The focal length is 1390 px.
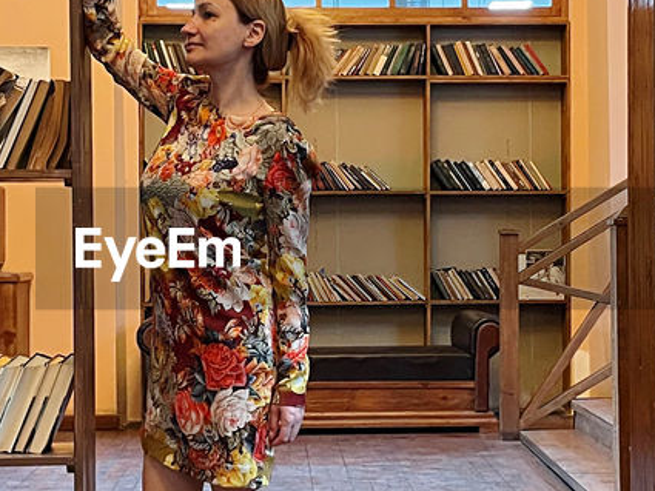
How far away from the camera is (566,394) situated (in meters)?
5.94

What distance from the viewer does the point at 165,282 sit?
8.88 ft

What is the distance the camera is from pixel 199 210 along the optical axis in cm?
267

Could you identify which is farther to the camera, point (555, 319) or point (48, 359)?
point (555, 319)

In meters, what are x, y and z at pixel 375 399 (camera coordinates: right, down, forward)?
(0.26, 0.83, 7.47)

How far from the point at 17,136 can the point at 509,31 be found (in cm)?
564

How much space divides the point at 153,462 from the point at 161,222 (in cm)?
47

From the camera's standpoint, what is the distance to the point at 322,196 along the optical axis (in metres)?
8.09

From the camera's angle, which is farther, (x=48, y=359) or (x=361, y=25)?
(x=361, y=25)

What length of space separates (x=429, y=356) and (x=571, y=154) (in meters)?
1.46

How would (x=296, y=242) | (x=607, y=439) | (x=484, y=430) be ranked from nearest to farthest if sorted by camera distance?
(x=296, y=242)
(x=607, y=439)
(x=484, y=430)

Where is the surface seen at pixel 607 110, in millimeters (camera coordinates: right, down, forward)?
(1504, -727, 7474)

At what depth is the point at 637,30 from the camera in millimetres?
2890

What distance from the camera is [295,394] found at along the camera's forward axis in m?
2.72

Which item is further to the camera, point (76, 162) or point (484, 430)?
point (484, 430)

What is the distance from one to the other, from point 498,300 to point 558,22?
163 cm

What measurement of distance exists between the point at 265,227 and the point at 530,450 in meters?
4.21

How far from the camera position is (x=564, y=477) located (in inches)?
224

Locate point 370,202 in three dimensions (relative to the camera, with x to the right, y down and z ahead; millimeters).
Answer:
(252, -251, 8125)

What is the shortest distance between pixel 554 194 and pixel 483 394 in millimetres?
1326

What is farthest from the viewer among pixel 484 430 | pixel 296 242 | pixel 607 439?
pixel 484 430

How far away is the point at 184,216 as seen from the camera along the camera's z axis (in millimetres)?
2686

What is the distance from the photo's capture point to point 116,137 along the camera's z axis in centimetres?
759
